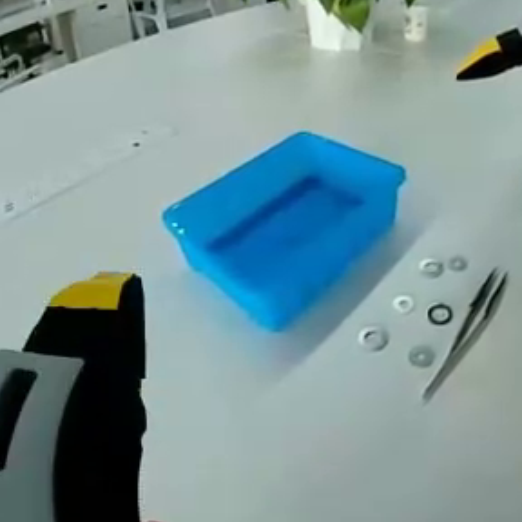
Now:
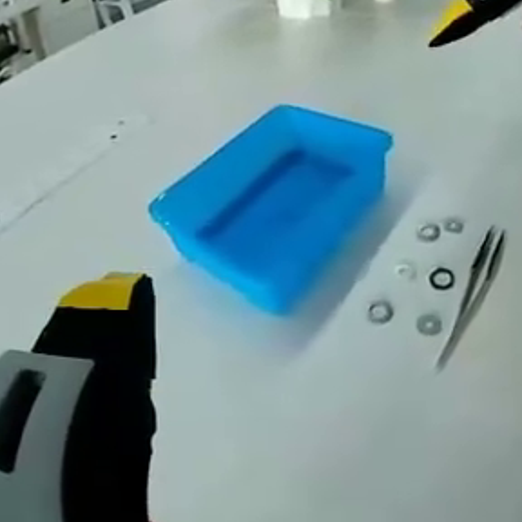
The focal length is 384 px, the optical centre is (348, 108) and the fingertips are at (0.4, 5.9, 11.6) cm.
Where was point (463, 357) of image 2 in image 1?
[453, 388]
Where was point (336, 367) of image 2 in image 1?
[325, 387]
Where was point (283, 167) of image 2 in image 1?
[298, 191]
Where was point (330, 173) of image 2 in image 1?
[343, 201]
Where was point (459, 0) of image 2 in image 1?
[490, 41]
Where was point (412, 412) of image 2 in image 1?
[394, 437]
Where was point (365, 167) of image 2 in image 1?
[377, 199]
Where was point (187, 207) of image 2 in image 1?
[200, 219]
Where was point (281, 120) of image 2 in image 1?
[301, 146]
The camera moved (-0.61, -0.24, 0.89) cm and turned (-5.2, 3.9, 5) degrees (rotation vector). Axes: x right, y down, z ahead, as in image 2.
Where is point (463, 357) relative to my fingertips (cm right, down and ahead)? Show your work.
Match in image 1: (453, 388)
Lens distortion: too large to triangulate
Depth ≈ 19.0 cm
Right of the camera ≈ 7.0 cm
Down from the camera ≈ 15.2 cm
Offset = (right, down, depth) − fingertips = (7.0, 15.2, 19.0) − (0.4, 5.9, 11.6) = (6.6, 9.3, 7.4) cm
Is that point where the fingertips would close? no
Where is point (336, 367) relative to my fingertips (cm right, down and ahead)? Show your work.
Match in image 1: (325, 387)
Lens distortion: too large to triangulate
Depth ≈ 19.4 cm
Right of the camera ≈ -0.7 cm
Down from the camera ≈ 15.7 cm
Offset = (right, down, depth) − fingertips = (-0.7, 15.7, 19.4) − (0.4, 5.9, 11.6) = (-1.1, 9.8, 7.8) cm
Is that point where the fingertips would close? no
